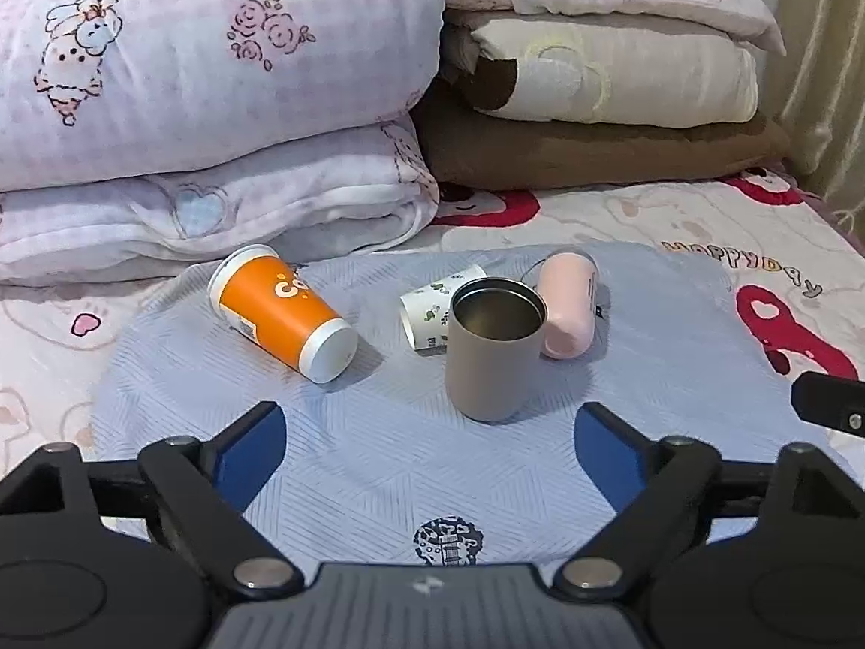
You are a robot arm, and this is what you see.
With only rightward moves allowed in the camera's view, which of the orange paper cup at (257, 292) or the grey metal-lined cup at (498, 319) should be moved to close the gap between them?
The orange paper cup.
If crop_x is updated from the grey metal-lined cup at (498, 319)'s center x to the orange paper cup at (257, 292)'s center x, does the crop move toward the right or left?
Left.
